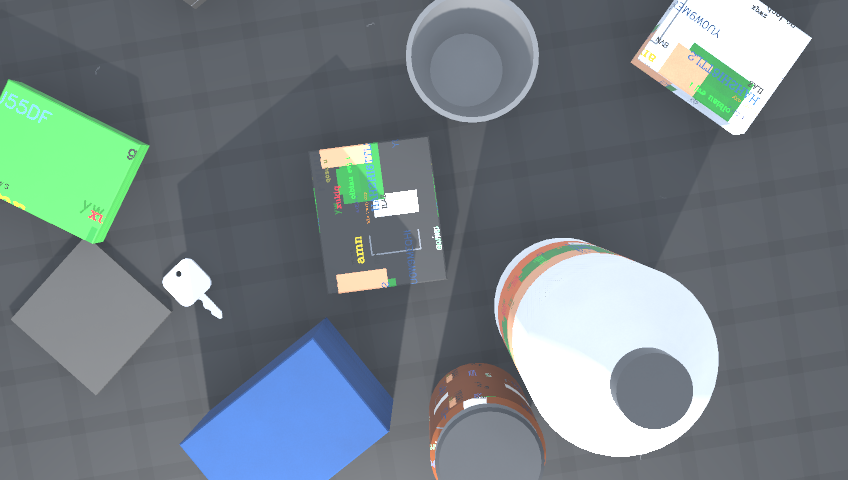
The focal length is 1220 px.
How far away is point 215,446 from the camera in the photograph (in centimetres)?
68.9

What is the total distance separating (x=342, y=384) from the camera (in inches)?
27.06

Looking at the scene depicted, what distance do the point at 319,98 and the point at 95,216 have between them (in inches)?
6.21

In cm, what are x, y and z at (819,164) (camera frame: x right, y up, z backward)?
(25.3, 4.8, -78.0)

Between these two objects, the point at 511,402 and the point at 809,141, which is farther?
the point at 809,141

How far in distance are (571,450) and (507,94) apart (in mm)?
237

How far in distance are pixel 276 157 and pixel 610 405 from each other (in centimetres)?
34.8

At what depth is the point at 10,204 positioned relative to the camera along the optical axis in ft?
2.561

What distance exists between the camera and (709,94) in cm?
75.0

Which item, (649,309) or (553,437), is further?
(553,437)

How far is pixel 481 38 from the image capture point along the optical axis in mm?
772

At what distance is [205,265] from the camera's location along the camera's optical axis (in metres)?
0.783

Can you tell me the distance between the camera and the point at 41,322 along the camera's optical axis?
0.778 m

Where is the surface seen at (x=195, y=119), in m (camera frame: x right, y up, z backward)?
(-0.146, 0.077, -0.778)

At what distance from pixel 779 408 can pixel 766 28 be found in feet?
0.797

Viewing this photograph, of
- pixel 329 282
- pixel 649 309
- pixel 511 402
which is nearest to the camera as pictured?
pixel 649 309

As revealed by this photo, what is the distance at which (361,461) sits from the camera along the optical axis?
31.09 inches
